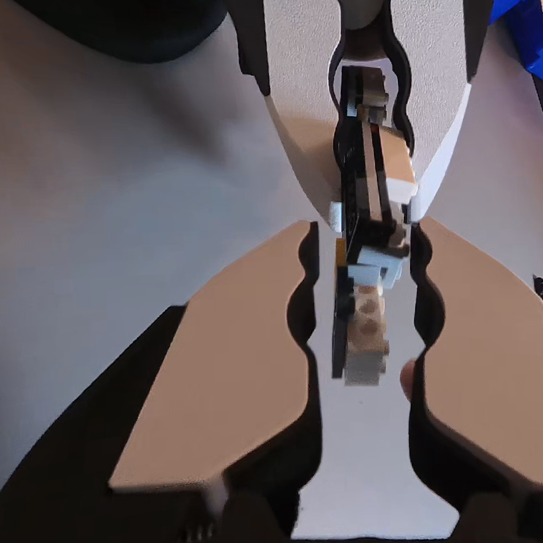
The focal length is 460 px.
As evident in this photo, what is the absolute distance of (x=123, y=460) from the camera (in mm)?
72

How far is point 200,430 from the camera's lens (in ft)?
0.243

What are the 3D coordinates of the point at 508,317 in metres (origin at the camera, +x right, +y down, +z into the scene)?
(0.047, 0.009, 0.084)

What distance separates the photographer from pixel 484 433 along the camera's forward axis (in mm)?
65

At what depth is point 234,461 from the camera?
0.225 feet

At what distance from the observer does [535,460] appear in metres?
0.060

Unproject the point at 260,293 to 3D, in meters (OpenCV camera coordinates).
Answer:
(-0.001, 0.005, 0.100)

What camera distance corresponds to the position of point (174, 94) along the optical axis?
257 mm

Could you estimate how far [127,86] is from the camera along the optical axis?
245 millimetres

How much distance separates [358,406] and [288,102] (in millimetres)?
152

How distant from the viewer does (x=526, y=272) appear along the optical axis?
13.90 inches

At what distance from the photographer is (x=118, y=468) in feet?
0.234

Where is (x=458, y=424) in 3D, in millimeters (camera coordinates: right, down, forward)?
(29, 23, 67)

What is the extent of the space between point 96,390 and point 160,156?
0.174 meters
